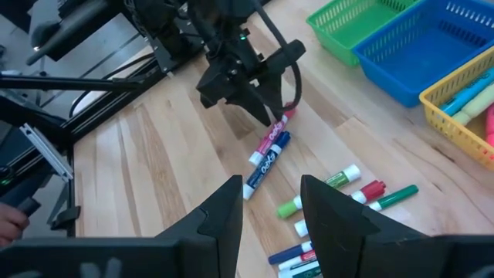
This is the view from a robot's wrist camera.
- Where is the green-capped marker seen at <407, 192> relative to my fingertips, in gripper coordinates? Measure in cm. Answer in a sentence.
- It's 18 centimetres to the right, 10 centimetres down and 16 centimetres forward.
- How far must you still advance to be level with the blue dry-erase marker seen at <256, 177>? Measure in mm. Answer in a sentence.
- Along the tool axis, the blue dry-erase marker seen at <256, 177> sits beyond the tool tip by 231 millimetres.
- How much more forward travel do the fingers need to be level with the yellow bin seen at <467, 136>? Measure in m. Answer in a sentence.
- The forward offset of the yellow bin seen at <467, 136> from the gripper's fingertips along the tool axis is 0.15 metres.
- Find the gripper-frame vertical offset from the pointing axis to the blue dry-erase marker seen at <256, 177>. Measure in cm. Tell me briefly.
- Move the gripper 13 centimetres down.
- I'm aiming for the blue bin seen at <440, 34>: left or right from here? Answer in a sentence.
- Relative to the end effector, the blue bin seen at <440, 34> falls on the right.
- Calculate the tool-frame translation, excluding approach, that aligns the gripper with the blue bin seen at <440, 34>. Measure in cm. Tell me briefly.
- You'd move 28 centimetres to the right and 7 centimetres up.
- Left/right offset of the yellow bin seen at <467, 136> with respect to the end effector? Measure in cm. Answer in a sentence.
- Lining my fingers up with the yellow bin seen at <467, 136> takes a sideways move of 22 centimetres to the right.
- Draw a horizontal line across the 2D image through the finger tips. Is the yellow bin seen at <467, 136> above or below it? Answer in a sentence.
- The yellow bin seen at <467, 136> appears above the finger tips in the 2D image.
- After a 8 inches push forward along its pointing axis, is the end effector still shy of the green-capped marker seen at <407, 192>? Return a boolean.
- False
